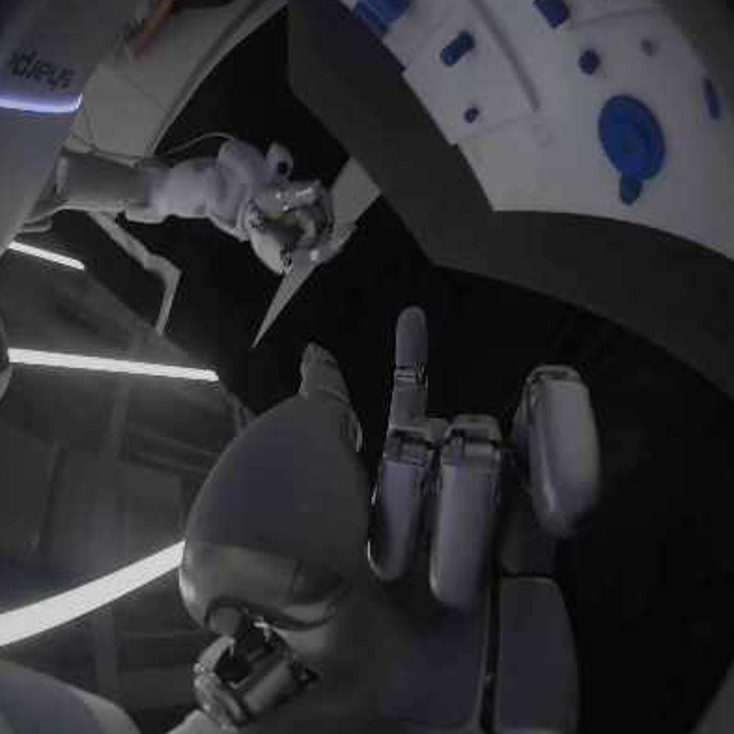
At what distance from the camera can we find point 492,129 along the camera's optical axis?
24.0cm

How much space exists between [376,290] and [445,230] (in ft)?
1.442

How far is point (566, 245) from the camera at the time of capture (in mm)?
278

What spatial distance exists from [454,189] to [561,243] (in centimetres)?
20.6

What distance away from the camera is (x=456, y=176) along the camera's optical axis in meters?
0.379

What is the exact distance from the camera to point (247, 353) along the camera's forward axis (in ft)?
3.719

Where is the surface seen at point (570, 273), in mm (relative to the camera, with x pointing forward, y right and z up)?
(306, 307, 119)

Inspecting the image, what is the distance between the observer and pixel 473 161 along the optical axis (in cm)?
31.7

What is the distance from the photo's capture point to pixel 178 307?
102.2 centimetres

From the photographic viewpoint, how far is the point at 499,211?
0.357 m

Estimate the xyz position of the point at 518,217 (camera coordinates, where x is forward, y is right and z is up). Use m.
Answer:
(0.329, 0.231, 0.187)

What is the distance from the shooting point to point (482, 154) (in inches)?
11.40

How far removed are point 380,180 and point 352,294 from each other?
0.435 meters

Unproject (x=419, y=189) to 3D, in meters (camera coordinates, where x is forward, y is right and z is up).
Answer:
(0.506, 0.115, 0.312)

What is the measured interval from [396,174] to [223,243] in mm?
838

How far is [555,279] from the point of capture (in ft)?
1.136
